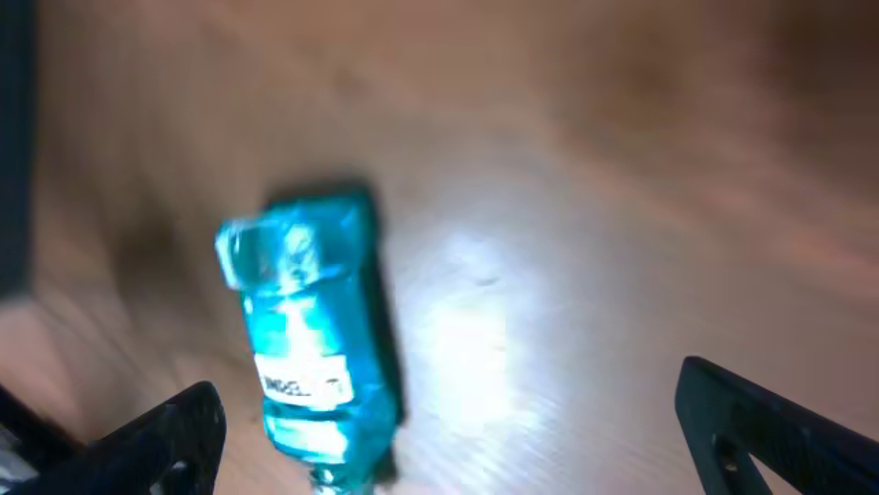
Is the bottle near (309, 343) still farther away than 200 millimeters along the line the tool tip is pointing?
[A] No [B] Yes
A
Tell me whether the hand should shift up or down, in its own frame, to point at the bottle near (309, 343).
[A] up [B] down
B
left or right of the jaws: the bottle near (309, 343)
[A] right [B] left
B
